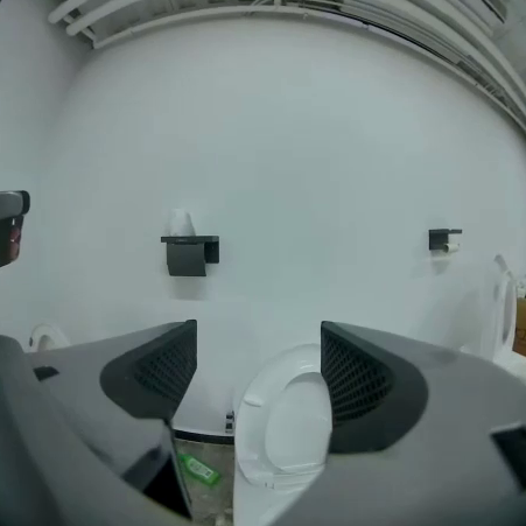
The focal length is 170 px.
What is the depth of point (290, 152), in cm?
66.3
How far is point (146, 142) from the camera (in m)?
0.653
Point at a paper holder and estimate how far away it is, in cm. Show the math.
Pixel: (189, 253)
Opposite edges: (166, 255), (218, 255)
Apparent span = 218 - 166 = 52 px
Physical span ≈ 18.1 cm
Distance from the camera = focal length · physical span / apparent span = 170 · 18.1 / 52 = 59.2 cm
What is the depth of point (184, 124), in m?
0.657
